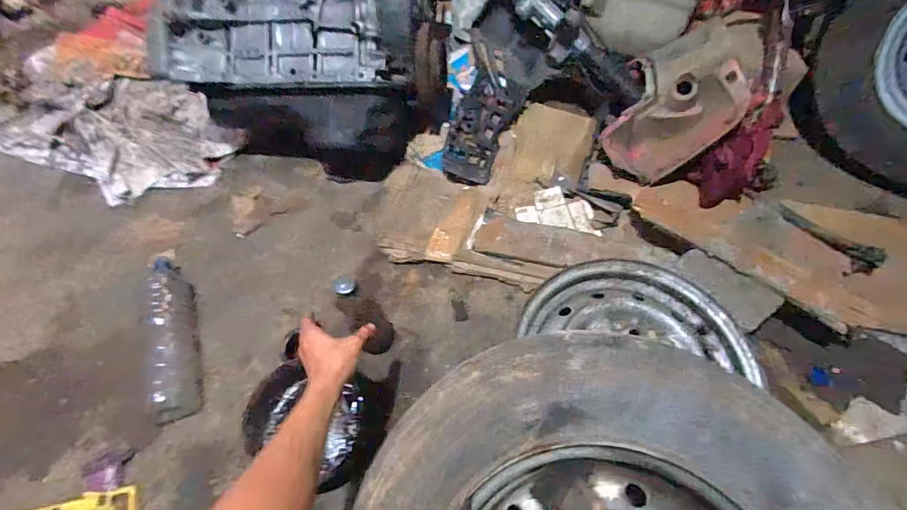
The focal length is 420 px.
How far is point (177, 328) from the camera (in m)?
0.751
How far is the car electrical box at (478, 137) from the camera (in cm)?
100.4
